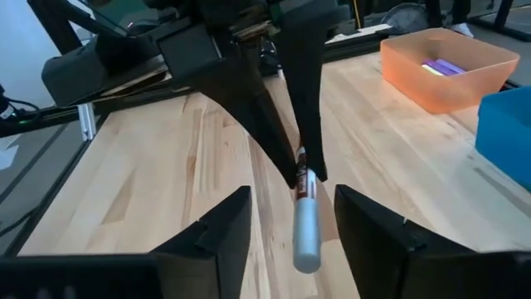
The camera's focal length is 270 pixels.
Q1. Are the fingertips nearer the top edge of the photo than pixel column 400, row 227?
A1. Yes.

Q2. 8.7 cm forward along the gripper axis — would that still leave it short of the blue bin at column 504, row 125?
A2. Yes.

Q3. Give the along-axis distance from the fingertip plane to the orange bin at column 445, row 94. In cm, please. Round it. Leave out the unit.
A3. 30

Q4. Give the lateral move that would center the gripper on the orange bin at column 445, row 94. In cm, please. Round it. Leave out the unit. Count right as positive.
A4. 25

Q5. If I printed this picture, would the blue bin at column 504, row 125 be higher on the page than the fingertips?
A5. Yes.

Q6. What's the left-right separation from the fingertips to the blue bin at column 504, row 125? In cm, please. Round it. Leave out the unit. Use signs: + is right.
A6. 25

